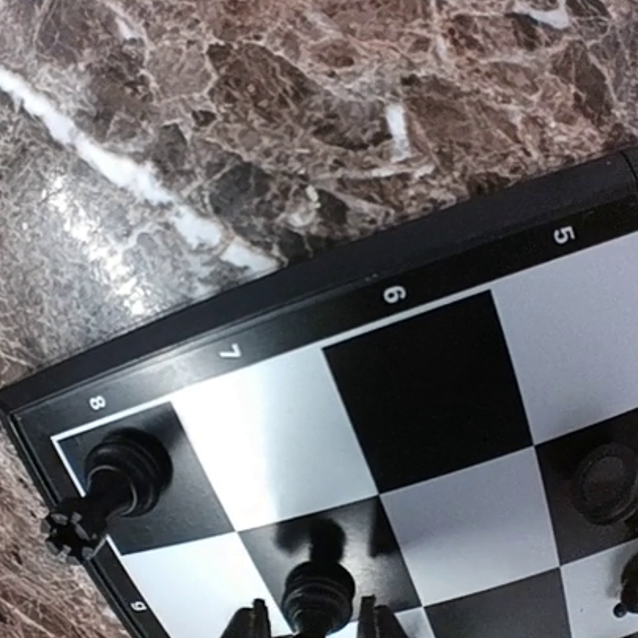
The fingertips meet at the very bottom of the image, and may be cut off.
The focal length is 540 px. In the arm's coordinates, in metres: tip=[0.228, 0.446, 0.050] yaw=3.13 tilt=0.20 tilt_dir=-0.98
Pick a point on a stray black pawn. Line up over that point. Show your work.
Stray black pawn: pixel (317, 602)
Where the gripper would land: (315, 616)
Offset right in the picture ~ -0.001 m
Offset up in the picture ~ -0.001 m
Picture right, in the arm's axes = (cos(yaw), sin(yaw)) = (cos(3.13), sin(3.13)) = (-1.000, 0.012)
Picture up, in the arm's axes = (-sin(yaw), cos(yaw)) = (-0.012, -1.000)
Move = offset right * picture right + offset up * picture up = -0.001 * (-1.000, 0.012) + (-0.001) * (-0.012, -1.000) = (0.001, 0.001) m
New position = tip + move = (0.228, 0.446) + (0.001, 0.001) = (0.229, 0.447) m
Distance to move = sqrt(0.001**2 + 0.001**2) = 0.001 m
Lined up before the move (within 0.02 m)? 0.001 < 0.02, so yes
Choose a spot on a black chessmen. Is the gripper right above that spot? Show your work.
Black chessmen: pixel (128, 471)
Where the gripper would land: (315, 616)
Offset right in the picture ~ -0.038 m
Offset up in the picture ~ 0.027 m
Picture right, in the arm's axes = (cos(yaw), sin(yaw)) = (cos(3.13), sin(3.13)) = (-1.000, 0.012)
Picture up, in the arm's axes = (-sin(yaw), cos(yaw)) = (-0.012, -1.000)
Move = offset right * picture right + offset up * picture up = -0.038 * (-1.000, 0.012) + 0.027 * (-0.012, -1.000) = (0.038, -0.027) m
New position = tip + move = (0.228, 0.446) + (0.038, -0.027) = (0.266, 0.419) m
Distance to move = sqrt(0.038**2 + (-0.027)**2) = 0.047 m
Lined up (within 0.02 m)? 0.047 >= 0.02, so no
